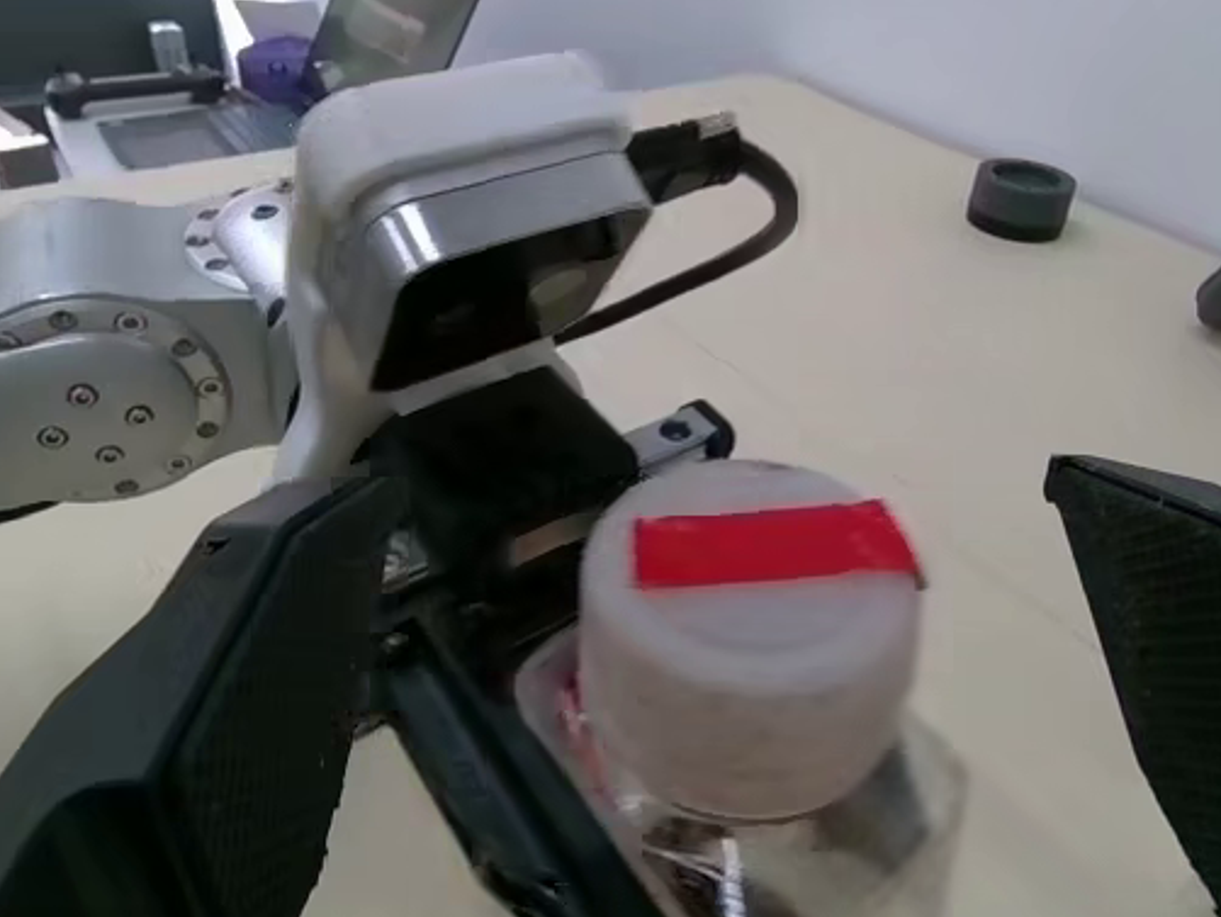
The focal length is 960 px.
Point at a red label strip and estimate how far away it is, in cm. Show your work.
Pixel: (823, 538)
Edge pixels: (634, 553), (906, 537)
Size in the image = √((906 - 634)² + (553 - 537)²) = 272 px
Real size ≈ 3.1 cm
Depth = focal length · real size / size in the image = 960 · 3.1 / 272 = 10.9 cm
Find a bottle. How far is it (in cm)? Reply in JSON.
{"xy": [726, 689], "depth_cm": 9.8}
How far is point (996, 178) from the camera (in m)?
0.63
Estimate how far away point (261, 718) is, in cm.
6.7
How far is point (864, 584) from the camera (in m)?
0.10
